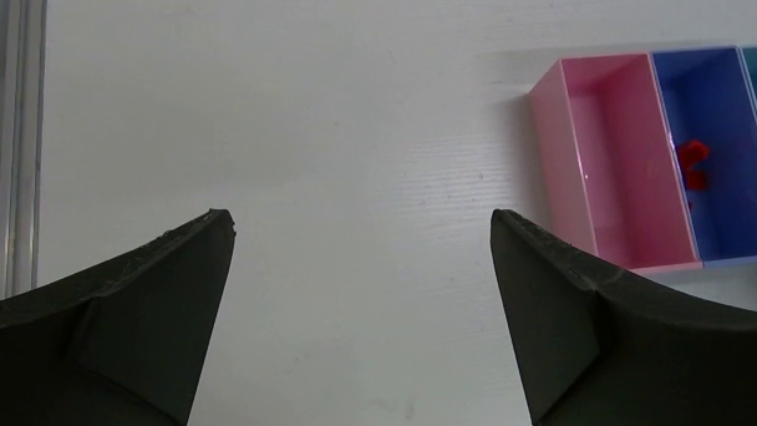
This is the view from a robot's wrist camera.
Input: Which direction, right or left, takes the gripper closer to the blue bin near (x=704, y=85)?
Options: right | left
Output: right
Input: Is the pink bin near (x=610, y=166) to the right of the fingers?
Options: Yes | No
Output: Yes
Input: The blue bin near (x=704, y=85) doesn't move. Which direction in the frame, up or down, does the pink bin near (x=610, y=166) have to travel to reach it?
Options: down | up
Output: up
